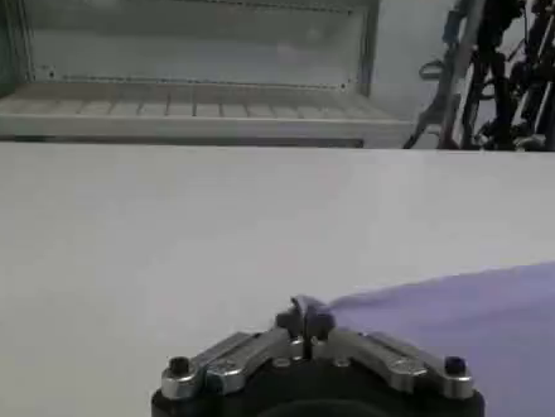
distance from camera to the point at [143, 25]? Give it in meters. roughly 1.086m
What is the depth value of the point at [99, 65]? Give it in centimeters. roughly 109.1cm
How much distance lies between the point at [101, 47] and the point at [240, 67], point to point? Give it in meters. roughly 0.363m
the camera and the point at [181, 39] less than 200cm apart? yes
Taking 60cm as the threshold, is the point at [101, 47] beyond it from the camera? yes
